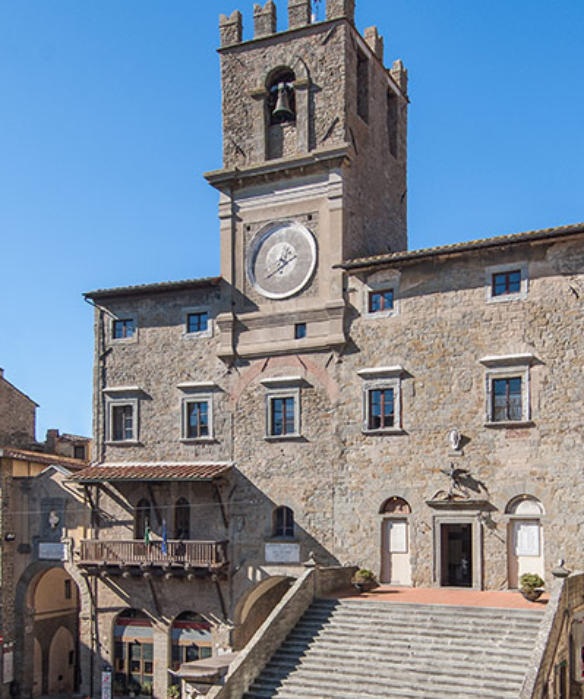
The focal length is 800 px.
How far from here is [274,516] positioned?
28696mm

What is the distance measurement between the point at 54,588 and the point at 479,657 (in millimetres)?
20136

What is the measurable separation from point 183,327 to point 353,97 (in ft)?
35.4

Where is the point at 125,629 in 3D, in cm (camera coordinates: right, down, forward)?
(-628, 1052, 3000)

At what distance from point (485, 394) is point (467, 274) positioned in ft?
13.3

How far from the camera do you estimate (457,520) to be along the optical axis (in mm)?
25345

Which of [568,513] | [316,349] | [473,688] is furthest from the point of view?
[316,349]

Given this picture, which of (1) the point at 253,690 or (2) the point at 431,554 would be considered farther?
(2) the point at 431,554

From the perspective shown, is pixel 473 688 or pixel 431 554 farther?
pixel 431 554

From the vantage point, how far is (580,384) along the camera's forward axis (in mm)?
24058

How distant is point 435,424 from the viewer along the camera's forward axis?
86.4 ft

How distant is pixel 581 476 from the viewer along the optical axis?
23584 millimetres

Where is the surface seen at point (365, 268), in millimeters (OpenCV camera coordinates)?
(2574, -2811, 28318)

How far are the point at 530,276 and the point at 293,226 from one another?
915 centimetres

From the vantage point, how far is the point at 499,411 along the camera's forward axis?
83.4 feet

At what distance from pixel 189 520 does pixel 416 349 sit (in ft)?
35.2

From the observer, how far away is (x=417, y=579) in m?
25.7

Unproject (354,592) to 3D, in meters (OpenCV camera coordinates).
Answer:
(2.00, 7.74, 25.14)

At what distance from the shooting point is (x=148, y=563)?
93.6 feet

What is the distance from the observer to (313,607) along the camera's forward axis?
23.6 meters

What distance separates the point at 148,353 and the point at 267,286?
5736 millimetres

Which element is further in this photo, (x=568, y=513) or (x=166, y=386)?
(x=166, y=386)

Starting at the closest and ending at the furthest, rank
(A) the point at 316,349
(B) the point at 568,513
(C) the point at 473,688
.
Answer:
(C) the point at 473,688 < (B) the point at 568,513 < (A) the point at 316,349
